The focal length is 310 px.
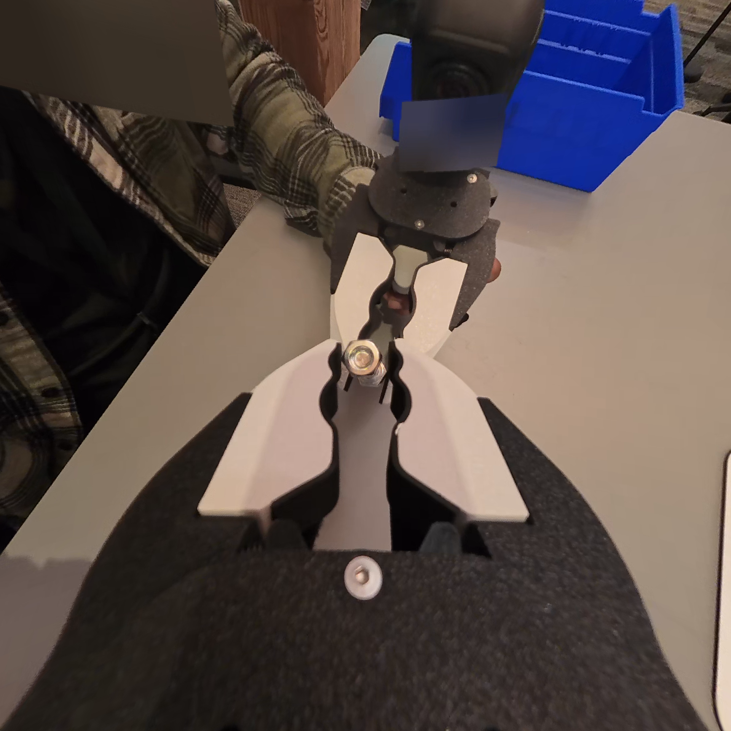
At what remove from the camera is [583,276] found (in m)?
0.340

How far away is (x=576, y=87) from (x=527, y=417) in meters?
0.317

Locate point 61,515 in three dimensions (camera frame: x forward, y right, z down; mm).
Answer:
(234, -232, 114)

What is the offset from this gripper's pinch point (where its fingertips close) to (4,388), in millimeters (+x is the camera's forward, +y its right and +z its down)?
(123, -314, 30)

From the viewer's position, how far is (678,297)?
33.4 centimetres

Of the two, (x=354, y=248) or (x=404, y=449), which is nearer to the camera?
(x=404, y=449)

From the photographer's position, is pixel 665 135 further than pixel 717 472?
Yes

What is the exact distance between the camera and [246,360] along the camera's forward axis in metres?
0.287

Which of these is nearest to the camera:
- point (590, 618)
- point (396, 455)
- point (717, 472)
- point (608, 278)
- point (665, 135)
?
point (590, 618)

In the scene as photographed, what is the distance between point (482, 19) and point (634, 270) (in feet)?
1.178

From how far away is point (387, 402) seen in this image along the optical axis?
278 mm

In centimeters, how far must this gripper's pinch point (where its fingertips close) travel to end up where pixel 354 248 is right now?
7.1

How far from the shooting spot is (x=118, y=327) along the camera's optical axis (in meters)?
0.318

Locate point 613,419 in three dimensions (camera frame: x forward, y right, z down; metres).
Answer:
(0.281, 0.227, 0.050)

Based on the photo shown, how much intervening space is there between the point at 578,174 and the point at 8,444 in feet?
2.173

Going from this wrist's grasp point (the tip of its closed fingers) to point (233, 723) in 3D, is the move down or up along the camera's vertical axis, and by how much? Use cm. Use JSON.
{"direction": "down", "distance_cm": 5.1}

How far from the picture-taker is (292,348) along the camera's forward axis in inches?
11.56

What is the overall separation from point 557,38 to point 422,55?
0.490 metres

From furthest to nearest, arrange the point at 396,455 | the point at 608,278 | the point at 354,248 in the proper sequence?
the point at 608,278 > the point at 354,248 > the point at 396,455

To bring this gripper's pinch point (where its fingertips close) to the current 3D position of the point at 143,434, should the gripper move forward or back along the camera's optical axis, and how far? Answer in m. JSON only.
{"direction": "forward", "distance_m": 0.114}

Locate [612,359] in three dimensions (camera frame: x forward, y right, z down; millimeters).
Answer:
(303, 244, -6)

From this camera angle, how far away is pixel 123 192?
0.264m

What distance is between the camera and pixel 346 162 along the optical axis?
0.273 meters

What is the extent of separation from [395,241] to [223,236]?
1.088ft

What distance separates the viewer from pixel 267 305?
0.310 m

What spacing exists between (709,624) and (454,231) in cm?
33.9

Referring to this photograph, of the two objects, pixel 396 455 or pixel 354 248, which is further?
pixel 354 248
